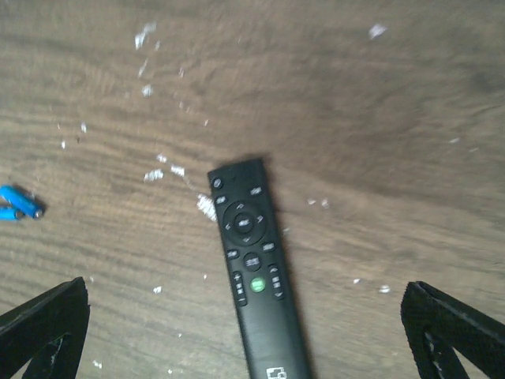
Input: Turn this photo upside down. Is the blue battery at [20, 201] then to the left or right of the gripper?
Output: right
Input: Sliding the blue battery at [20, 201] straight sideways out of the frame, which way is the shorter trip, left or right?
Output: left
